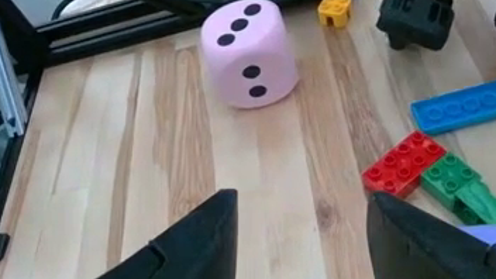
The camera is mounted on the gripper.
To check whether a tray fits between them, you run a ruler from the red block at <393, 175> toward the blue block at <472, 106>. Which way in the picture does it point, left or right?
right
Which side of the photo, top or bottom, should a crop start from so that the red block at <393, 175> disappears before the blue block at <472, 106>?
bottom
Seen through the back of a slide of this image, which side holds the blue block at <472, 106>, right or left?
left
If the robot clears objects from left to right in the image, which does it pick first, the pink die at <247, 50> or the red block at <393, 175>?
the pink die
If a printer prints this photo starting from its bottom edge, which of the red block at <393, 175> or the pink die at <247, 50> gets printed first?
the red block
